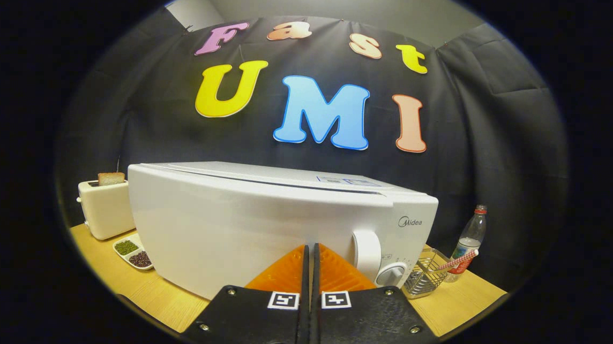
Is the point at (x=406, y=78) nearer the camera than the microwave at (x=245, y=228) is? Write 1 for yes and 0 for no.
0
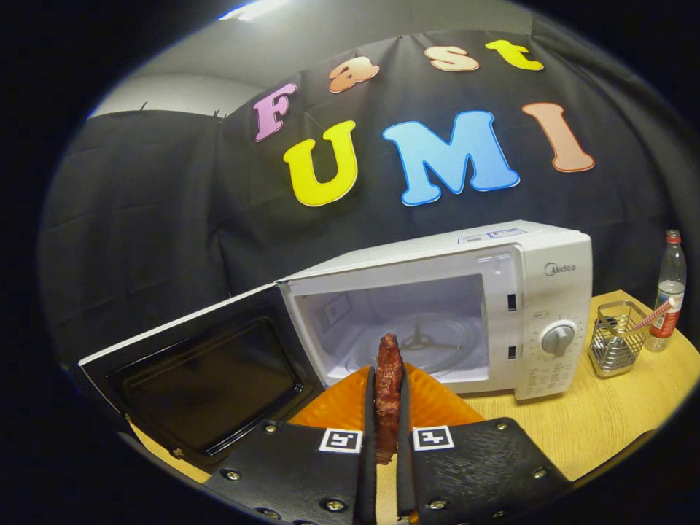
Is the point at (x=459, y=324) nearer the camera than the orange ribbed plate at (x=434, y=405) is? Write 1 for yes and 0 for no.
0
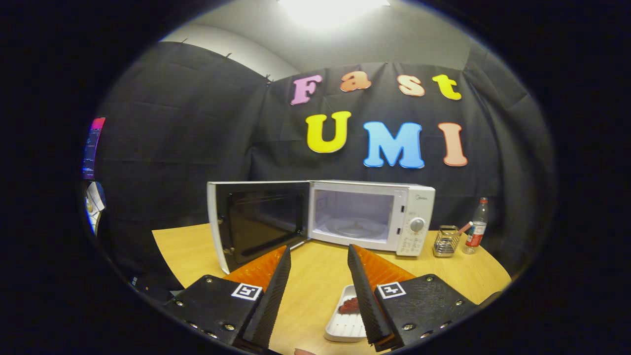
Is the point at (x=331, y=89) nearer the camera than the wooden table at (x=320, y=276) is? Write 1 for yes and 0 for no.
0
